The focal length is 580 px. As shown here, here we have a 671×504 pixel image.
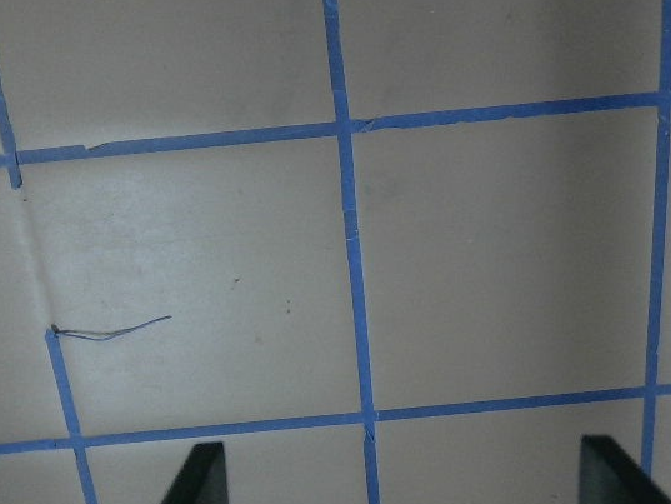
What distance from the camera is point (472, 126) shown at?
1.396 feet

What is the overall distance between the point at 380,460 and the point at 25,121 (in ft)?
1.272

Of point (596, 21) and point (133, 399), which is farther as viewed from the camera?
point (133, 399)

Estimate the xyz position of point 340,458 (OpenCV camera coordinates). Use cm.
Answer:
(0.4, 17.7, 50.2)

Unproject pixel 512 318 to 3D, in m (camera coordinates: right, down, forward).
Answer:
(0.143, 0.054, 0.466)

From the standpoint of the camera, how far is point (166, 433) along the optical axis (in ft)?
1.628

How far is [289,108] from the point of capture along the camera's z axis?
42.4cm

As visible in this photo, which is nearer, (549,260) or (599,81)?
(599,81)

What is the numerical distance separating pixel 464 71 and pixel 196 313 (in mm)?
275

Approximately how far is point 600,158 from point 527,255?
91 mm

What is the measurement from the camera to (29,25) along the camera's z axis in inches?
16.15

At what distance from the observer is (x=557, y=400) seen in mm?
485

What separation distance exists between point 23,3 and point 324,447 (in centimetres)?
40.8

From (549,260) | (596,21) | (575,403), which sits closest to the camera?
(596,21)

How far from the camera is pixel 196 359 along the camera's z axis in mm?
478

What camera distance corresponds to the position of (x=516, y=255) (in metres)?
0.452

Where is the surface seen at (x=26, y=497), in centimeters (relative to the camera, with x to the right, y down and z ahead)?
(-26.7, 21.2, 51.5)

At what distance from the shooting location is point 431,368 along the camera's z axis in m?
0.479

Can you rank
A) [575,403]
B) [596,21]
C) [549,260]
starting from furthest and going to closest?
[575,403]
[549,260]
[596,21]

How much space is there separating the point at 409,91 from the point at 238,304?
0.210 m

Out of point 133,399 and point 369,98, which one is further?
point 133,399

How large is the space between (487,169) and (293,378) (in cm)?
22.9

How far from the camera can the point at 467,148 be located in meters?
0.430
